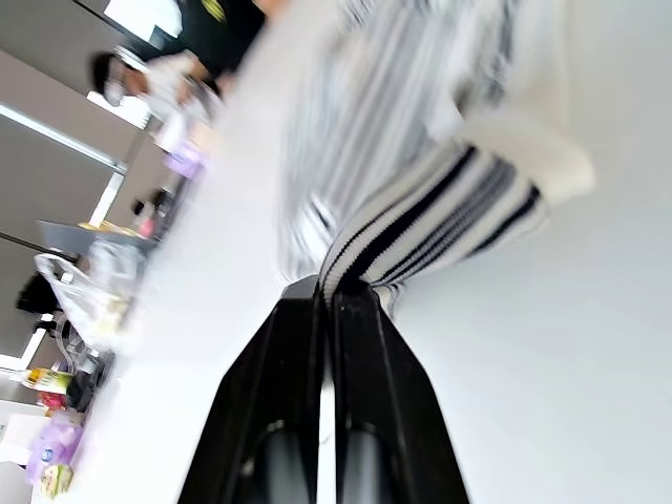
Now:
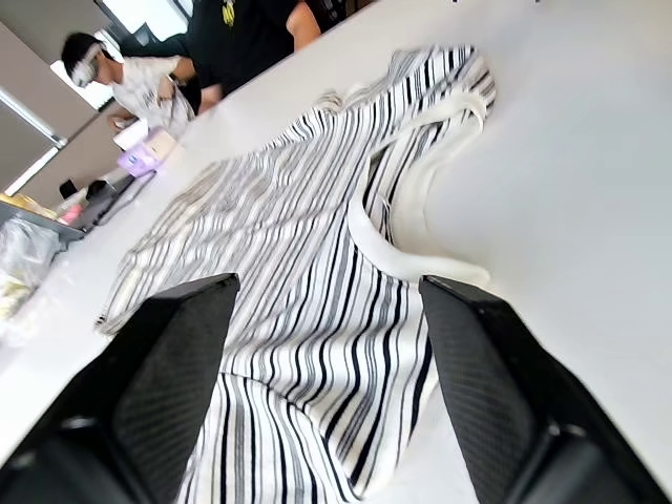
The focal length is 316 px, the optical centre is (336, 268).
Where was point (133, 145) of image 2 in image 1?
[175, 144]
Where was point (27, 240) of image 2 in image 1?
[114, 259]
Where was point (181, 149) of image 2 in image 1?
[218, 135]
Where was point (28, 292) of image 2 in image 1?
[127, 305]
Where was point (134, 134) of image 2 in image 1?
[173, 133]
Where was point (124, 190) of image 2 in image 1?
[178, 192]
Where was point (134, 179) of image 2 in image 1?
[186, 178]
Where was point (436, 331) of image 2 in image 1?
on the gripper
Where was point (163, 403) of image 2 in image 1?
on the gripper
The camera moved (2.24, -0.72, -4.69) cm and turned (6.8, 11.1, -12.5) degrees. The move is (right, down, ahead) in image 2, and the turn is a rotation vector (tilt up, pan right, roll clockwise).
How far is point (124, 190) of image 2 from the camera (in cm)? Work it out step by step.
Match in image 1: (178, 192)
Lens distortion: small
Corrected for the turn = (178, 192) rotated by (-6.8, -11.1, 12.5) degrees = (118, 182)
Parallax in y = 182 - 190 = -8 px, too small to triangulate
Estimated depth: about 84.5 cm
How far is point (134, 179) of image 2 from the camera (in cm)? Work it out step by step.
Match in image 1: (186, 178)
Lens distortion: small
Corrected for the turn = (186, 178) rotated by (-6.8, -11.1, 12.5) degrees = (132, 170)
Parallax in y = 170 - 179 = -9 px, too small to triangulate
Estimated depth: about 87.1 cm
